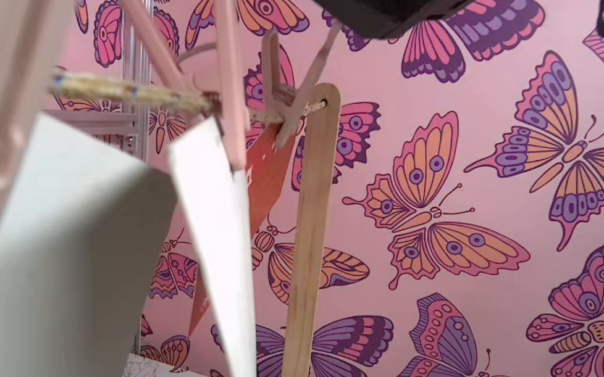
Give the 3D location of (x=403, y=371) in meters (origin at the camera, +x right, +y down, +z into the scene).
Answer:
(0.167, 0.290, 0.691)

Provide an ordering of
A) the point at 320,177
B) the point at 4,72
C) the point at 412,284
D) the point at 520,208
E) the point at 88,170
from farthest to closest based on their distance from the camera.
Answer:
1. the point at 412,284
2. the point at 520,208
3. the point at 320,177
4. the point at 88,170
5. the point at 4,72

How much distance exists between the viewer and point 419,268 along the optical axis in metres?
0.664

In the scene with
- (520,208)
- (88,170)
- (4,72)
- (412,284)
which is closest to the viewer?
(4,72)

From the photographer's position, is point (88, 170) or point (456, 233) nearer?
point (88, 170)

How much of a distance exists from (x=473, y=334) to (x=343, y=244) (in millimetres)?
240

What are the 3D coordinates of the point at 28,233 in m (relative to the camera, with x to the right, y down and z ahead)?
(-0.044, 0.007, 0.063)

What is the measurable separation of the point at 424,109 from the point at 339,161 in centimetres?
13.7

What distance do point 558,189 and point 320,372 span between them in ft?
1.483

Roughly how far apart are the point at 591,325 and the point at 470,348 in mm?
162

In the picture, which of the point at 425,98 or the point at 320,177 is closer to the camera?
the point at 320,177

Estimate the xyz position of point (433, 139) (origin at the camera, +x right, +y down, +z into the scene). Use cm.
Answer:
(18.6, -6.2, 63.6)

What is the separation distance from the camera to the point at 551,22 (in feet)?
1.943

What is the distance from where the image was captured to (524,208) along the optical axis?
0.623 metres

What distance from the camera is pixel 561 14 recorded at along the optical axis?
0.589 m

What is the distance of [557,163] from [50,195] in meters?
0.664

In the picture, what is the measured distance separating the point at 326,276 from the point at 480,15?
1.347ft

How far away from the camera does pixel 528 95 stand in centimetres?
60.6

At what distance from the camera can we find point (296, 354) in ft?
1.324

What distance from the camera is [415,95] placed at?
0.634 meters

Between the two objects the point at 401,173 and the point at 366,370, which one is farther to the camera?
the point at 366,370

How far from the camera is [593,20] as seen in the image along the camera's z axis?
0.582 m

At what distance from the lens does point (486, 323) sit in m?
0.653
